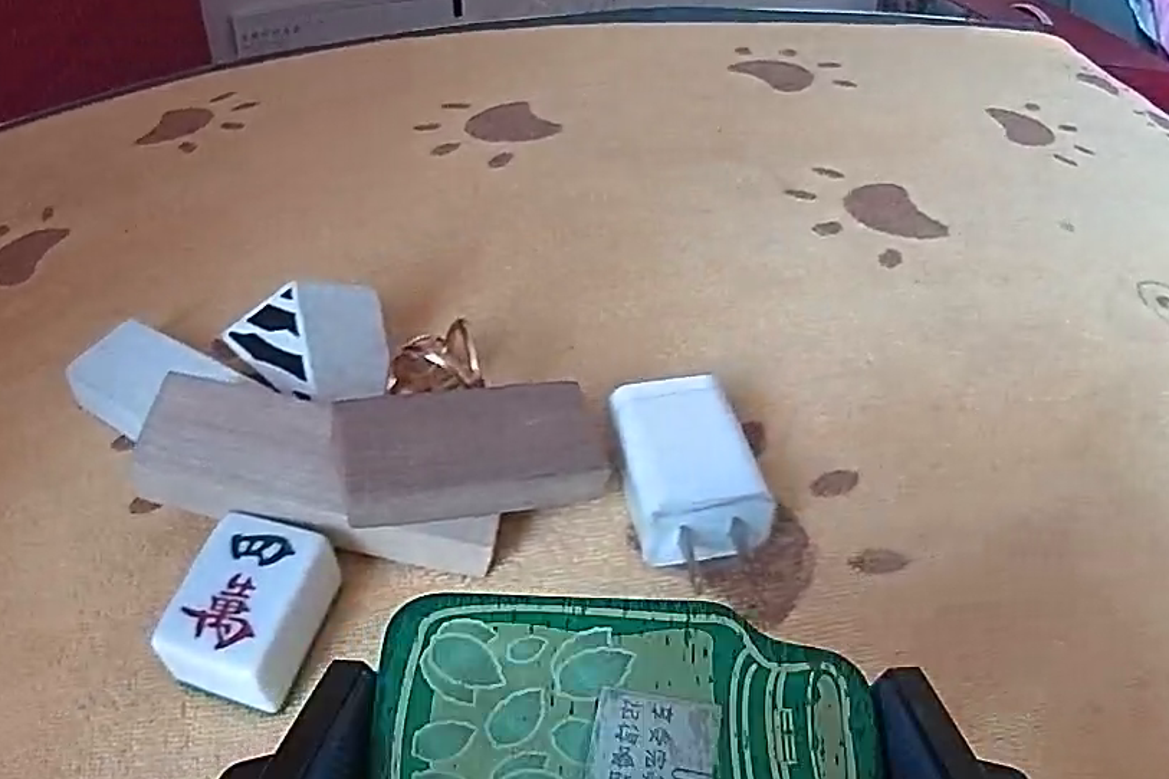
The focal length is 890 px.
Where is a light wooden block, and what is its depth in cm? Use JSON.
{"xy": [488, 447], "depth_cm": 19.7}
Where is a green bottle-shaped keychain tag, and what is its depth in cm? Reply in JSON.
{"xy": [567, 759], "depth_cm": 10.1}
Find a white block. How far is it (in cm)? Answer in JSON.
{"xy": [248, 610], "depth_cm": 17.3}
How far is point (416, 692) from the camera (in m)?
0.105
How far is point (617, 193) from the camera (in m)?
0.326
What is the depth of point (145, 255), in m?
0.299
